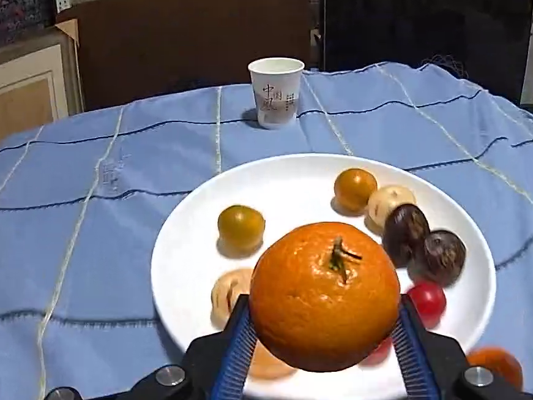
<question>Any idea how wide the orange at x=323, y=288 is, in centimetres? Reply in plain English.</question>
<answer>Around 4 centimeters, I'd say.</answer>
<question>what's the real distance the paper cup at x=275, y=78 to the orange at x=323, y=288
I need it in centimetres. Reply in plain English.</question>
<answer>The distance is about 40 centimeters.</answer>
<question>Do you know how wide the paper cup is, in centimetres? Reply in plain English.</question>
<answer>Best guess: 6 centimeters.</answer>
